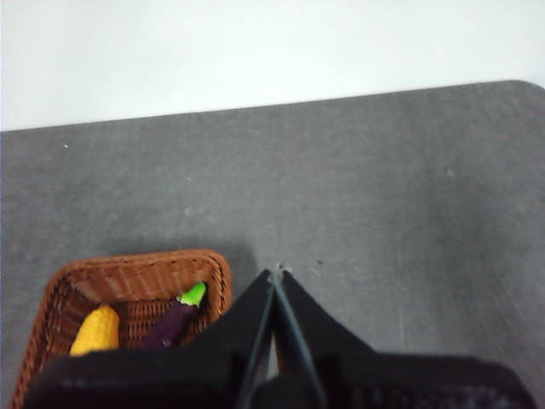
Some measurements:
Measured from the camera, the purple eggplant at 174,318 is 15 inches away.
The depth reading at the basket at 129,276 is 16 inches.
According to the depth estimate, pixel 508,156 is 21 inches from the camera.
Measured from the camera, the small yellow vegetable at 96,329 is 15 inches away.
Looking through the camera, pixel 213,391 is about 2 inches away.
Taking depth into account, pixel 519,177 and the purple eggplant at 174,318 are 18 inches apart.
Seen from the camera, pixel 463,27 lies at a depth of 20 inches.
